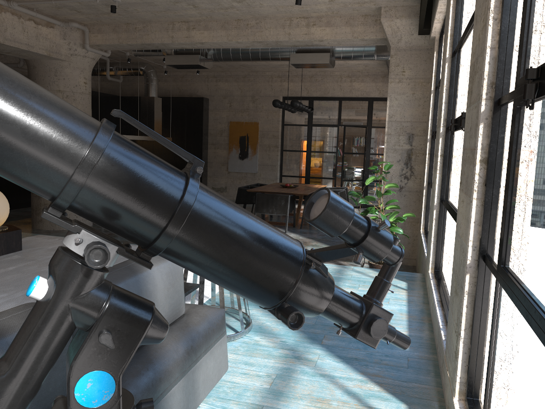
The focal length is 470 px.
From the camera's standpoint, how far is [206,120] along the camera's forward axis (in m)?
14.2

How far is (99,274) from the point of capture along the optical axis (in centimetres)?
50

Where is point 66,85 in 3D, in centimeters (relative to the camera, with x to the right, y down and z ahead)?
(-367, -212, 840)

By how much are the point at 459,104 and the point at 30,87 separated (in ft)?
10.9

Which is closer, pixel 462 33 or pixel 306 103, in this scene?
pixel 462 33

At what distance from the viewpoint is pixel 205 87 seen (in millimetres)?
14241

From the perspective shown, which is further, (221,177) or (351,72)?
(221,177)

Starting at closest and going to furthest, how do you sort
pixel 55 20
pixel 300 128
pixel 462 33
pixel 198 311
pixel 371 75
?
pixel 198 311 < pixel 462 33 < pixel 55 20 < pixel 371 75 < pixel 300 128

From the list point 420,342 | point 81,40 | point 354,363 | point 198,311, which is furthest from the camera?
point 81,40

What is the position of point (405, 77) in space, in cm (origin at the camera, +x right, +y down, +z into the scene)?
(190, -181, 673)

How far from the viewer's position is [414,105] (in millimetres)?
6740

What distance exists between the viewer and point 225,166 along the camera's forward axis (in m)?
14.3

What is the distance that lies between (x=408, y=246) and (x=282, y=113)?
786 cm

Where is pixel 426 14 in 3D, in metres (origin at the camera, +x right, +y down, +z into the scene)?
(1.99, -2.45, 6.11)

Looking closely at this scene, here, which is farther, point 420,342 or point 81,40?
point 81,40

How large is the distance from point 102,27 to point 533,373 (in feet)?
28.2

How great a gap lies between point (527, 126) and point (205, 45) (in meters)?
7.26

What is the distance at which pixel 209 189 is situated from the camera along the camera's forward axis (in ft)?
1.79

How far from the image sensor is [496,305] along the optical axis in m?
1.66

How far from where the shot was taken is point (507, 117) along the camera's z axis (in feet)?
5.62

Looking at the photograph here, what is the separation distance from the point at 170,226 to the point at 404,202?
6.75m

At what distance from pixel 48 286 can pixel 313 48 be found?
8.03 metres

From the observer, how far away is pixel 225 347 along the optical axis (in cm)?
252
